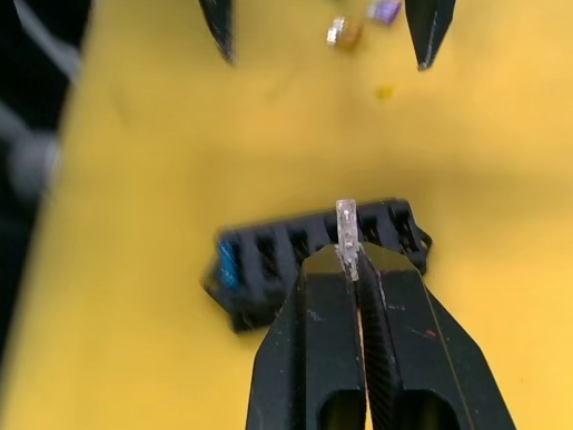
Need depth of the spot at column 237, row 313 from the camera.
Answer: About 18.8 centimetres.
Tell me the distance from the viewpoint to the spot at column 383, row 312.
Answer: About 7.0 centimetres.
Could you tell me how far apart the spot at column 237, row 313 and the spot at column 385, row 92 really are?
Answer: About 15.4 centimetres.
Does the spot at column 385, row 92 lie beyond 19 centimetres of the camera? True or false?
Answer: True.
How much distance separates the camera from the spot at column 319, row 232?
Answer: About 19.5 centimetres.
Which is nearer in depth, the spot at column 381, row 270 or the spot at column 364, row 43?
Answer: The spot at column 381, row 270.
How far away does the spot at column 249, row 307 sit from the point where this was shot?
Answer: About 18.4 centimetres.
